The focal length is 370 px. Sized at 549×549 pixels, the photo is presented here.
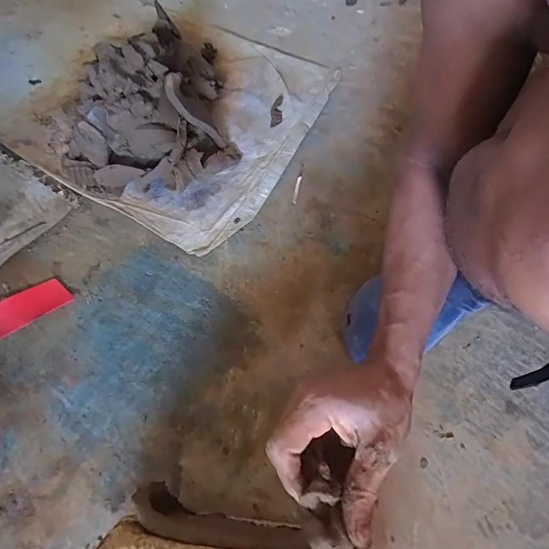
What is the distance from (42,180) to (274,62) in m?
0.47

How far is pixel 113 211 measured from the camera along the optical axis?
21.23 inches

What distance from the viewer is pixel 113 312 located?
1.576 ft

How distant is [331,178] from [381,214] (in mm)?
97

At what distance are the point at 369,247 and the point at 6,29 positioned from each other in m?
0.81

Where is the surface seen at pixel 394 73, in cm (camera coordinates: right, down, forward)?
(22.0, -37.3, 69.3)

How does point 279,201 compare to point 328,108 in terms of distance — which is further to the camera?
point 328,108

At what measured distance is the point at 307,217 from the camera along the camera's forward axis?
560 mm

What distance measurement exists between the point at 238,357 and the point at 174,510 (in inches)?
6.88

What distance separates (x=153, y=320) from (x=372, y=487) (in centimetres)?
32.3

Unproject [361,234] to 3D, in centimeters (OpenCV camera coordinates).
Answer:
(12.8, -6.0, 55.5)

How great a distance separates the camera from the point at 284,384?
1.497 ft

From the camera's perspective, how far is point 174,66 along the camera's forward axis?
58.2 centimetres

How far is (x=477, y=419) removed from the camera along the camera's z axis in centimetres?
45.8

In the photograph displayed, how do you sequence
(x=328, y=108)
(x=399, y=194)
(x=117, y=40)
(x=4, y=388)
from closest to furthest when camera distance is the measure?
(x=399, y=194) < (x=4, y=388) < (x=328, y=108) < (x=117, y=40)

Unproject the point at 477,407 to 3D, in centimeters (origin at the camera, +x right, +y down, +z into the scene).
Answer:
(24.5, 16.1, 46.5)

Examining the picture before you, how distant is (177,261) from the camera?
0.52m

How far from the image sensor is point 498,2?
0.20 m

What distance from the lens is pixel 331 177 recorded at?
59.8 cm

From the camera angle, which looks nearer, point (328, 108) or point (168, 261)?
point (168, 261)

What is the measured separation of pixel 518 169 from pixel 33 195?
0.61 m

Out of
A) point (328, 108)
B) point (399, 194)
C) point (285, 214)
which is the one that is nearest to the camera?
point (399, 194)

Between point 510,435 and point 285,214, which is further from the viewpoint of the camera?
point 285,214
